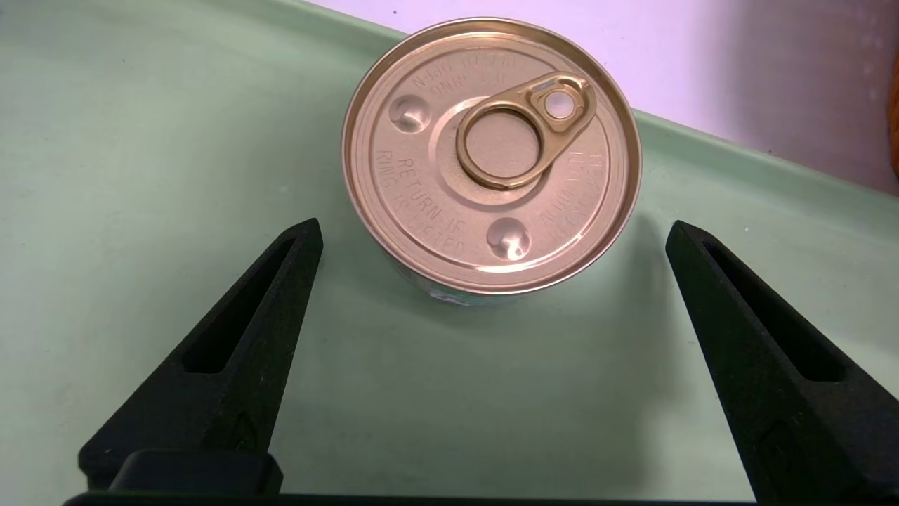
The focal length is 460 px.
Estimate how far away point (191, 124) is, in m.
0.14
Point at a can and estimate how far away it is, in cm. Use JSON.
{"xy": [491, 146], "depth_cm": 10.1}
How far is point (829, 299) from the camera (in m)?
0.13
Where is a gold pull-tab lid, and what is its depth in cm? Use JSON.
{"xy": [522, 99], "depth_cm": 10.2}
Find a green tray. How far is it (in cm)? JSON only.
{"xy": [538, 398], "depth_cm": 12.2}
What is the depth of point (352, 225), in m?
0.13
